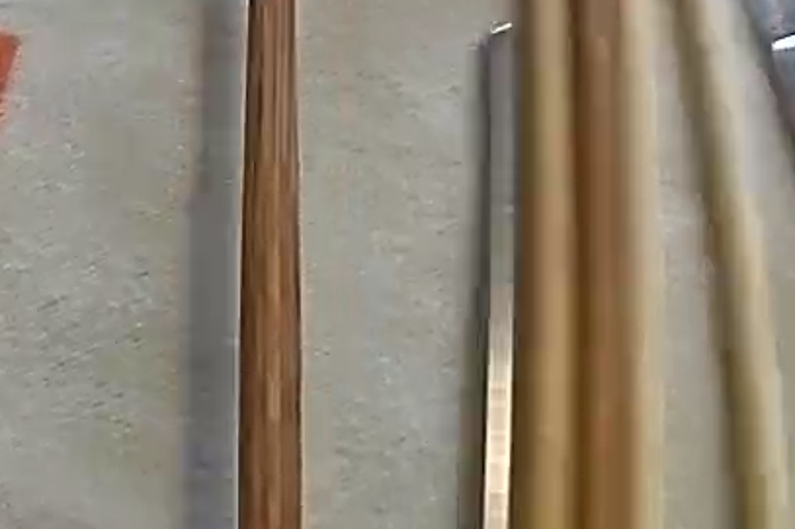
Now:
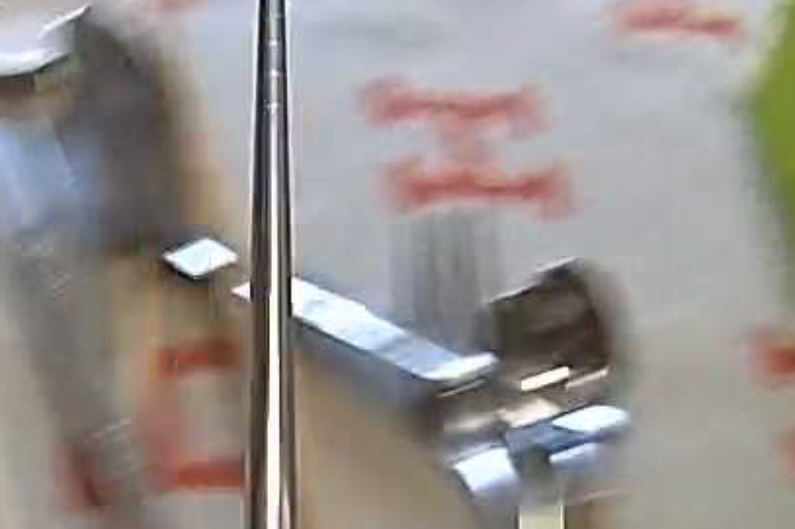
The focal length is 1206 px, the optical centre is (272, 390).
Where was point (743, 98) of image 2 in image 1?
out of view
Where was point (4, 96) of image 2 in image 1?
out of view
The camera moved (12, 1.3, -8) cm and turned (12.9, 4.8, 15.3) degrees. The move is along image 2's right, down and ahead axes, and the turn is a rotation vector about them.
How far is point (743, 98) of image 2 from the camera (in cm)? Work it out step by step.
Same point in image 1: out of view, so can't triangulate
Depth ≈ 33.6 cm
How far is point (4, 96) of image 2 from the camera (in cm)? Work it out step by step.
Same point in image 1: out of view, so can't triangulate
Depth ≈ 29.3 cm
